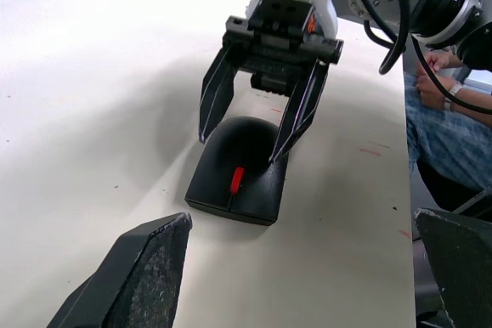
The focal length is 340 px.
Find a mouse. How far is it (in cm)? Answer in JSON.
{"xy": [234, 184], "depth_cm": 20.0}
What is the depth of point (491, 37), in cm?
28.2
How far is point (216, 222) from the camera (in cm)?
20.5
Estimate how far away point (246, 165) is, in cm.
21.3
